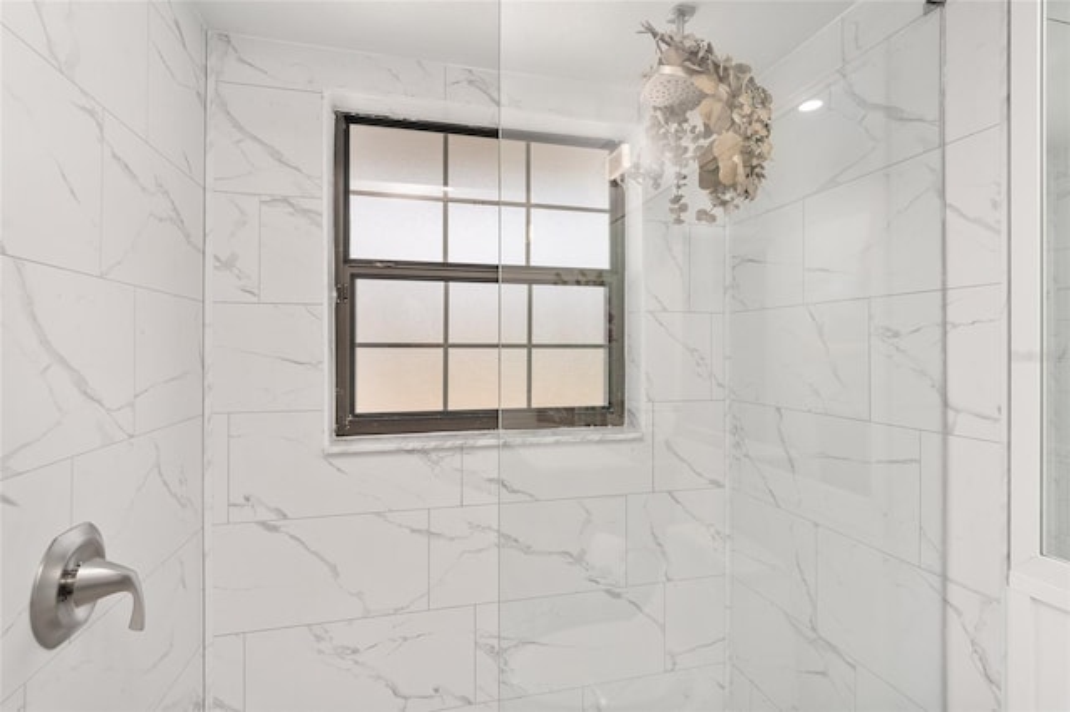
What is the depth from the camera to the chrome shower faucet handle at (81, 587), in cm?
88.1
